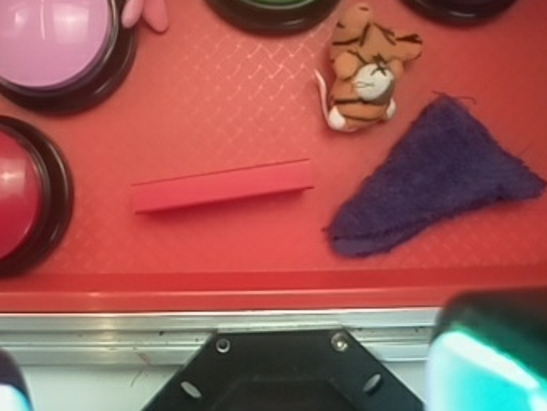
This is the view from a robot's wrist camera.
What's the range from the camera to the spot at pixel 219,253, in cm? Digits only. 28.5
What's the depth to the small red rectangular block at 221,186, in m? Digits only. 0.261
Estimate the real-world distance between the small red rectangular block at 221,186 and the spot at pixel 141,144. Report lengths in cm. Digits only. 5.5
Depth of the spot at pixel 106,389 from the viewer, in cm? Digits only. 27.7
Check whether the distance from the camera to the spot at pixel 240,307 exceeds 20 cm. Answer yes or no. yes
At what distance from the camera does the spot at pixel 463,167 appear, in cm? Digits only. 28.0
